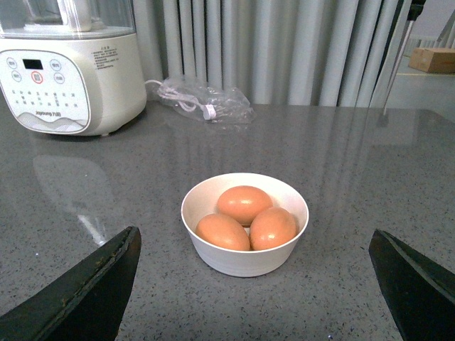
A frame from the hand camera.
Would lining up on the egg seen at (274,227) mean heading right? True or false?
True
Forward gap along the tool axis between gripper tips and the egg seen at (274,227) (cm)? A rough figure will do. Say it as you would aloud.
Eleven centimetres
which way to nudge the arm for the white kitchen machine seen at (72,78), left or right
Left
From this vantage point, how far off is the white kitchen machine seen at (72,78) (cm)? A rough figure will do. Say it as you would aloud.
Forty-three centimetres
